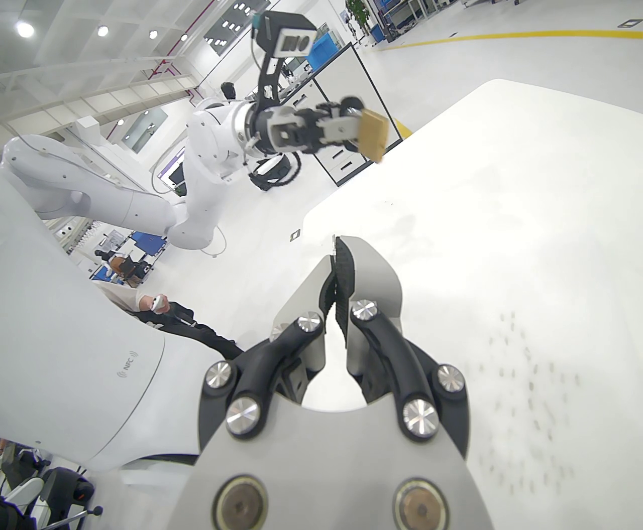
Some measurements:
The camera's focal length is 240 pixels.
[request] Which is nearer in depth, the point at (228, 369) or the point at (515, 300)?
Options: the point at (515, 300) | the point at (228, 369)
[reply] the point at (228, 369)
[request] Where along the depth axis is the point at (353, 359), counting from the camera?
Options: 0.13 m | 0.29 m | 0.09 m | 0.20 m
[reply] 0.09 m
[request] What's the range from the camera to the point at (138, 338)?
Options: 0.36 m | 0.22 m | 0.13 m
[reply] 0.36 m
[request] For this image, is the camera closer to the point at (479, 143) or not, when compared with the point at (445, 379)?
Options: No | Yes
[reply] No
